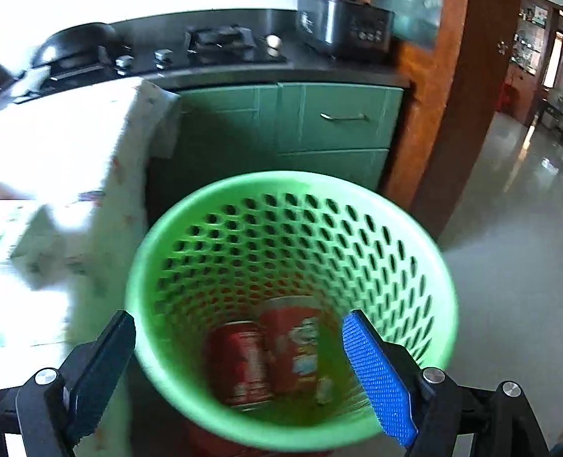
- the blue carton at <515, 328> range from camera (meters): Not in frame.
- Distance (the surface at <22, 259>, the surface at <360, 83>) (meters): 0.84
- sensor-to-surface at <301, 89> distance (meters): 0.73
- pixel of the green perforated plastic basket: <413, 243>
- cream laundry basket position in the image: Not in frame.
